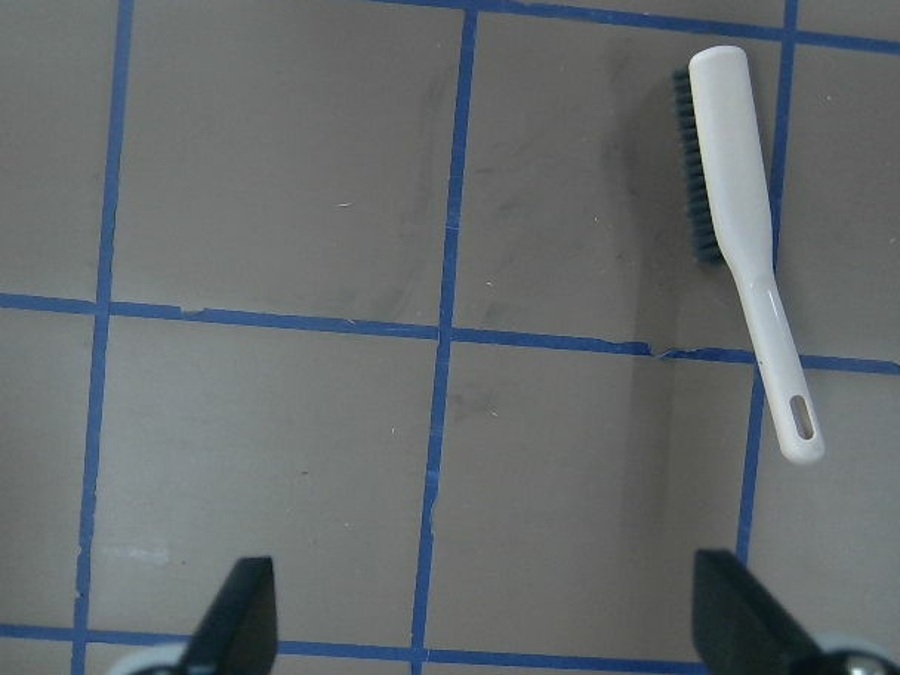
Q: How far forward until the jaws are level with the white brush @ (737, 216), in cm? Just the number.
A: 30
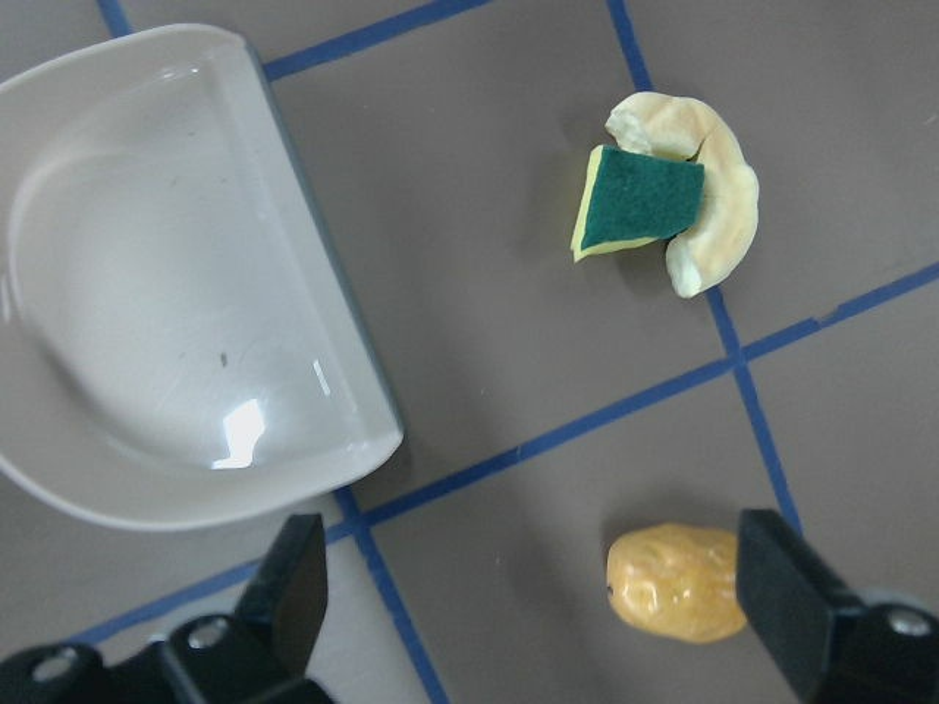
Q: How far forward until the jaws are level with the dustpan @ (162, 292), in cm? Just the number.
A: 20
